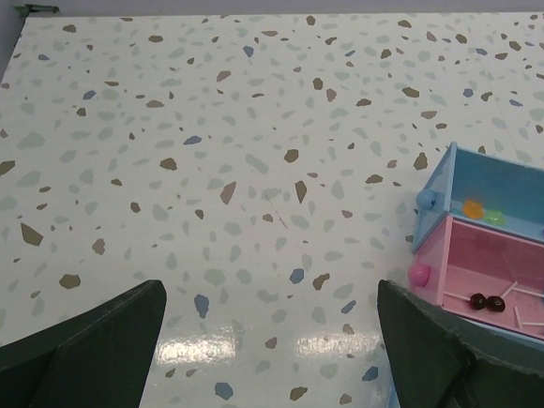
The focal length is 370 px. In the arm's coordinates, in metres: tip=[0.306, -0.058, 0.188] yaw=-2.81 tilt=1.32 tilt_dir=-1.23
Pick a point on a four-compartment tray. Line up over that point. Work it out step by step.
Four-compartment tray: pixel (535, 201)
Spot straight below the gripper: (278, 354)
Offset right in the picture ≈ 0.242 m
Offset up in the picture ≈ 0.135 m
Picture right, in the arm's axes = (cos(yaw), sin(yaw)) = (cos(-2.81), sin(-2.81)) = (-0.946, -0.326)
Picture up, in the arm's axes = (-sin(yaw), cos(yaw)) = (0.326, -0.946)
Move = offset right × picture right + offset up × picture up = 0.242 × (-0.946, -0.326) + 0.135 × (0.326, -0.946) = (-0.185, -0.207) m
New position = tip + move = (0.306, -0.058) + (-0.185, -0.207) = (0.121, -0.265) m
Length of the move = √((-0.185)² + (-0.207)²) = 0.278 m
Lined up already (within 0.02 m)? 0.278 ≥ 0.02, so no
